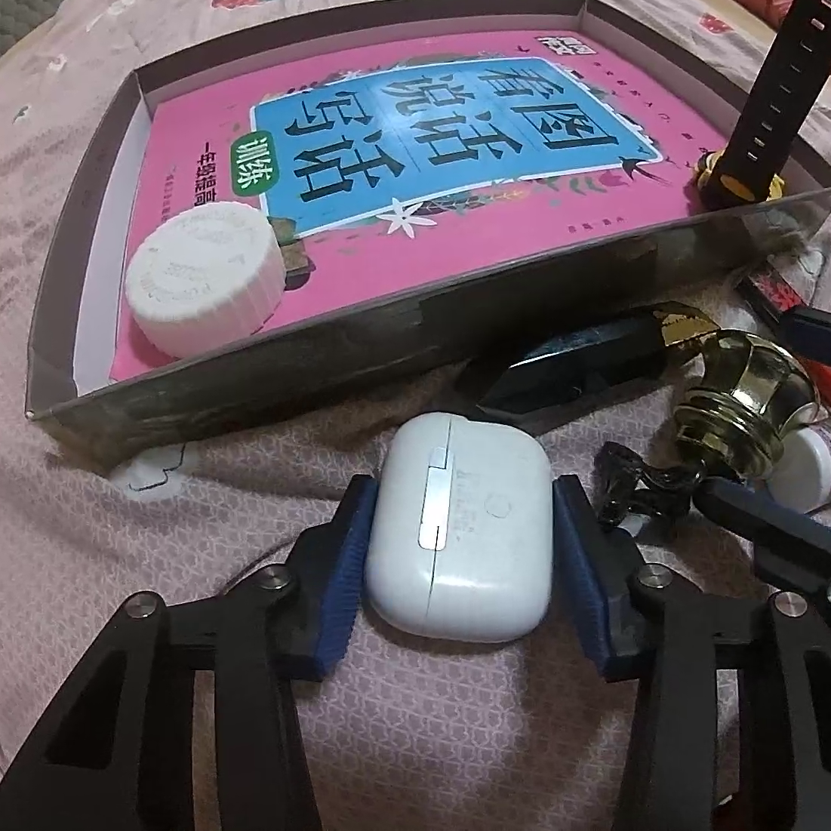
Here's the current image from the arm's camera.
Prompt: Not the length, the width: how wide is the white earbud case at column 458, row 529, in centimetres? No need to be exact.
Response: That'd be about 4 centimetres.

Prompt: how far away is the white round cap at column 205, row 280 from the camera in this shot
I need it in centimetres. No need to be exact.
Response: Maybe 11 centimetres.

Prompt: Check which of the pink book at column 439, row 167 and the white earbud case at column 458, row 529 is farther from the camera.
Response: That would be the pink book.

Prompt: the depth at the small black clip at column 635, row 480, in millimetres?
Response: Maybe 109 millimetres.

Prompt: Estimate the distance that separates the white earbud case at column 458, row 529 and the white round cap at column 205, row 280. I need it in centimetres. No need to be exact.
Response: Roughly 9 centimetres.

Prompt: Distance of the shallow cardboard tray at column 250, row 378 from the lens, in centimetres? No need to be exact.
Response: The shallow cardboard tray at column 250, row 378 sits about 10 centimetres away.

